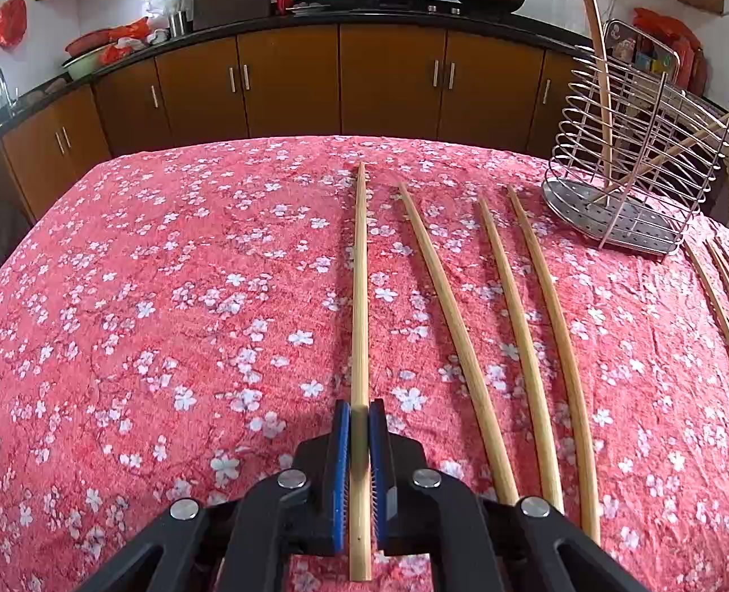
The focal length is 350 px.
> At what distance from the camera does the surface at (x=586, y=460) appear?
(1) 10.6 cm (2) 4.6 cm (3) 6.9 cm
(1)
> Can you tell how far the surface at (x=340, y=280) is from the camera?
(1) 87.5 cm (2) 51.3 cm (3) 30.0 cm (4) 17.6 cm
(4)
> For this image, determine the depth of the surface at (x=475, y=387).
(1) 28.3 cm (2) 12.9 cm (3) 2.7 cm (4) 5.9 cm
(2)
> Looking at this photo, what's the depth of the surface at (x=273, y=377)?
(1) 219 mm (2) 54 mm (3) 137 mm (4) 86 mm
(3)
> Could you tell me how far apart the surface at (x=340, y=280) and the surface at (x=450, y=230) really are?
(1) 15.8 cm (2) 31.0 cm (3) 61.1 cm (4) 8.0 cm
(4)
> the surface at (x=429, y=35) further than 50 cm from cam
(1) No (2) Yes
(2)
